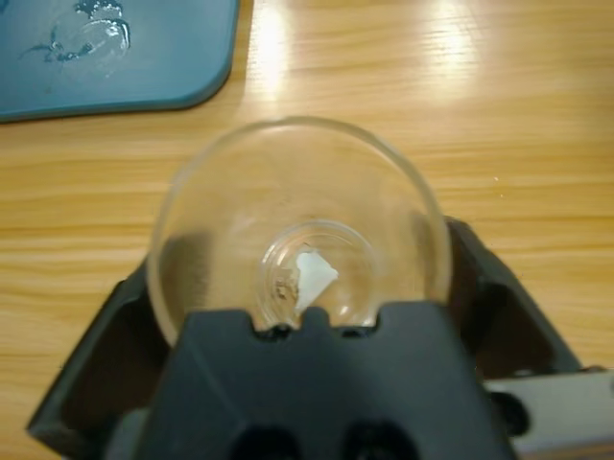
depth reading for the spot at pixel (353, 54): 17.7cm.
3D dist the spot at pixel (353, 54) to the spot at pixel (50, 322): 24.0cm.
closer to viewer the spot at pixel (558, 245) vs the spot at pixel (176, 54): The spot at pixel (558, 245).
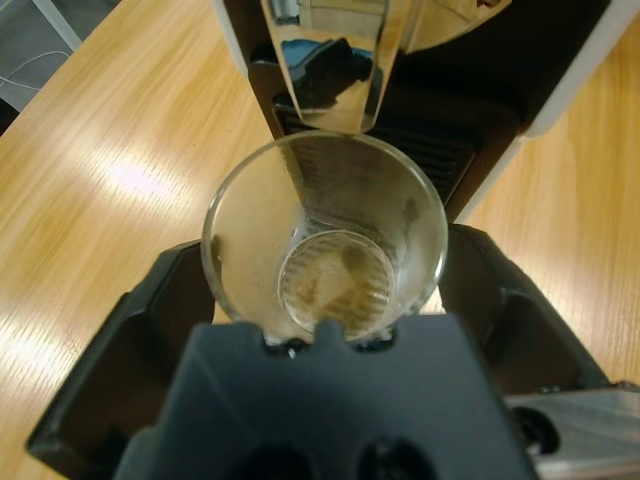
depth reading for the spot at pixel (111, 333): 6.8cm.
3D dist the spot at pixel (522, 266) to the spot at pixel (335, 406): 18.7cm.
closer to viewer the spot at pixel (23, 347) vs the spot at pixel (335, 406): The spot at pixel (335, 406).
